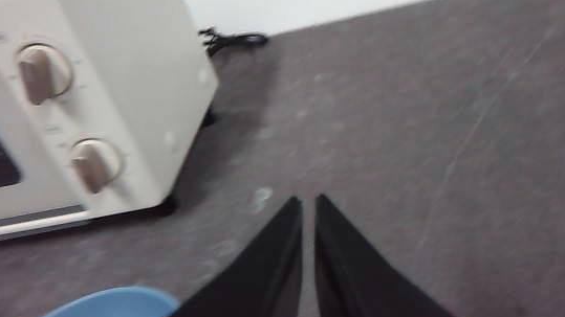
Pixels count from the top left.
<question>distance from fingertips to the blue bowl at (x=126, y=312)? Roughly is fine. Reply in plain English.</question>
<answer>About 0.18 meters straight-line.</answer>
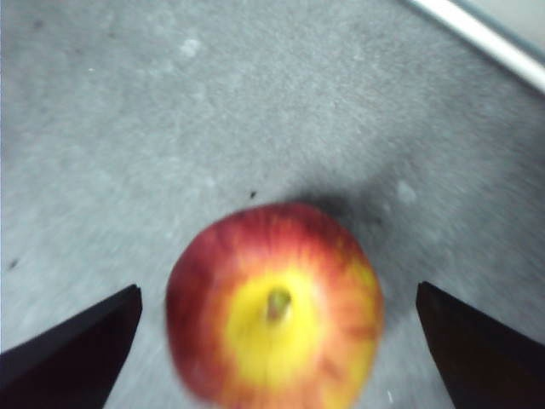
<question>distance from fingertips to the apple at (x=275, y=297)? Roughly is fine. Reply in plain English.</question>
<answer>About 0.01 meters straight-line.</answer>
